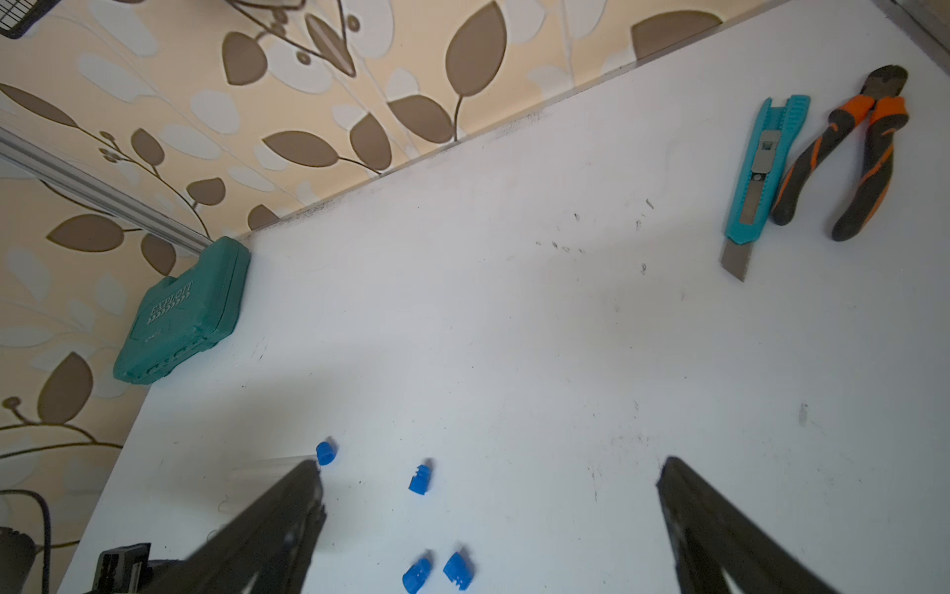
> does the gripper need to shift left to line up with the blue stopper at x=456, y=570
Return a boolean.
true
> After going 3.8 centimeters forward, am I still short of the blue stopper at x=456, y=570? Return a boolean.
true
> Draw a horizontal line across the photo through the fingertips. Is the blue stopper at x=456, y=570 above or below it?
below
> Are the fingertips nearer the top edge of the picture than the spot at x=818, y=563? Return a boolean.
true
